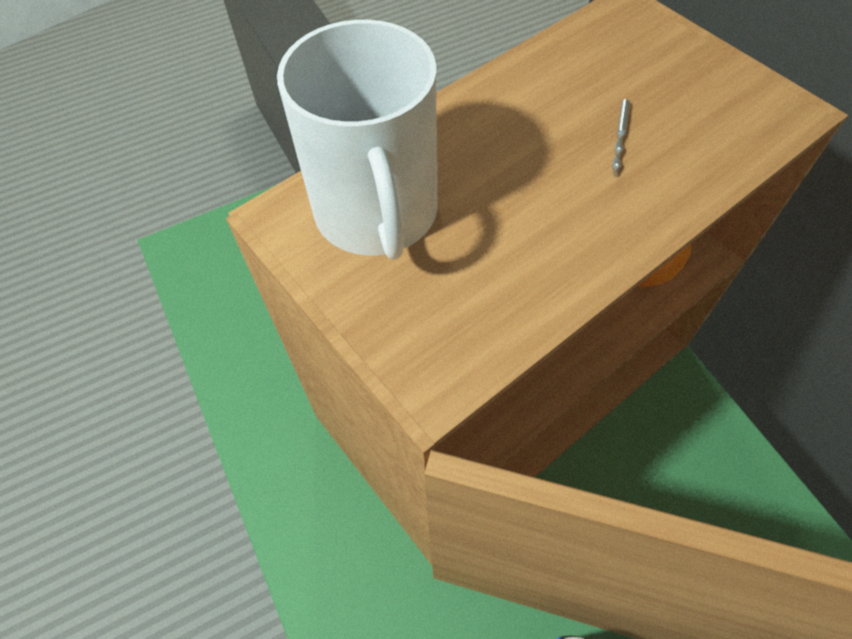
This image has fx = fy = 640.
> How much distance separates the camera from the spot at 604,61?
~51.5 centimeters
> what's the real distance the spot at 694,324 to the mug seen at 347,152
~54.4 centimeters
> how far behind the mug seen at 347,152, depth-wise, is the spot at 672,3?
~48.3 centimeters
